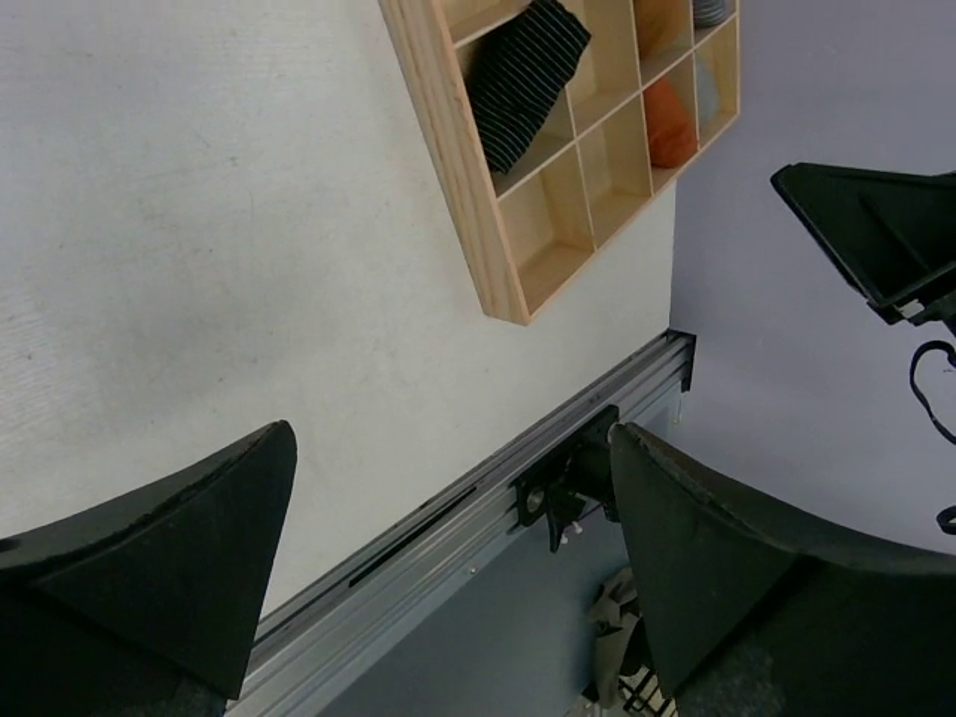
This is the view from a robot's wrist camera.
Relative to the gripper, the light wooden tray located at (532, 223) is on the right.
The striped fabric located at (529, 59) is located 349 mm from the end effector's fingertips.
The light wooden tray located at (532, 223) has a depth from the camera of 547 mm.
